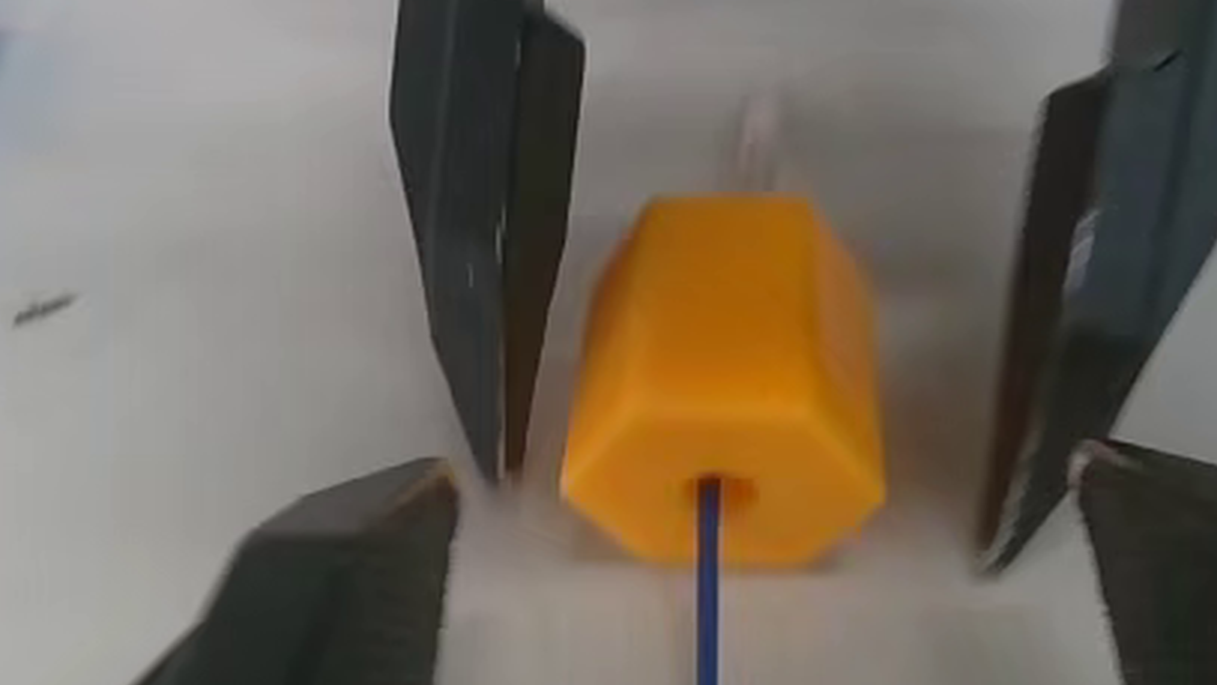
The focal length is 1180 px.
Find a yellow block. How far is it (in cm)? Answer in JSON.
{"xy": [725, 420], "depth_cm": 10.7}
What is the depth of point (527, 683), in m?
0.119
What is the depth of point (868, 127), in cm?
17.0
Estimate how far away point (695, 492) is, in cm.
11.5
